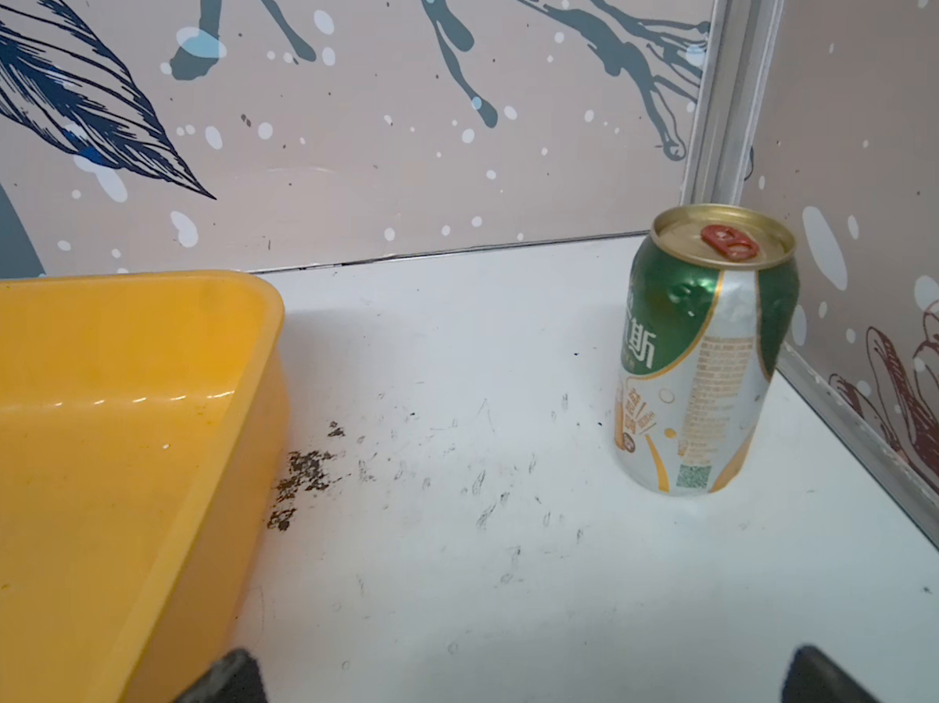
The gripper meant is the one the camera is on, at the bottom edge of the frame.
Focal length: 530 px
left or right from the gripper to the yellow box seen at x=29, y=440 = left
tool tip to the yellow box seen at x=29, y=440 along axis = 16.8 centimetres
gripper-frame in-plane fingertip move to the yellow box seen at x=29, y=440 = left 26.1 centimetres; down 6.4 centimetres
